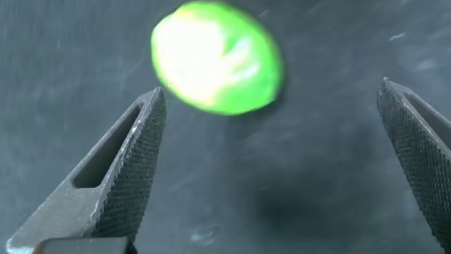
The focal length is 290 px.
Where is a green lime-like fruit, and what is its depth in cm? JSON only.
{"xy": [216, 59], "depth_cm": 16.0}
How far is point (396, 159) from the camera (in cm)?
24.1
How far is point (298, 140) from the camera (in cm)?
23.4
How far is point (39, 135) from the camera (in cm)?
22.4
